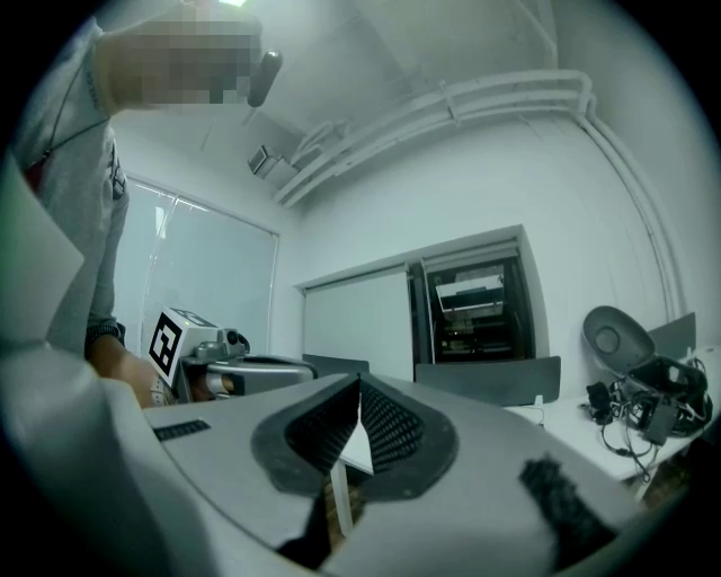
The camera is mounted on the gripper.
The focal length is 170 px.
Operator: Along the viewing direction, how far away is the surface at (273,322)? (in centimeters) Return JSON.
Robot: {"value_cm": 161.8}
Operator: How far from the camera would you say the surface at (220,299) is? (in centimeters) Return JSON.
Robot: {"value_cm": 125.9}
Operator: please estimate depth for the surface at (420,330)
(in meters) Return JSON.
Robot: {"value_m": 1.223}
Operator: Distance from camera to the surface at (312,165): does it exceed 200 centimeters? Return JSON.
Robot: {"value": false}
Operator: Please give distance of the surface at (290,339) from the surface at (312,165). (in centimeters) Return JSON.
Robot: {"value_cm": 182.4}
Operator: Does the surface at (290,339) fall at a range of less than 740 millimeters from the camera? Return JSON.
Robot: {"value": false}
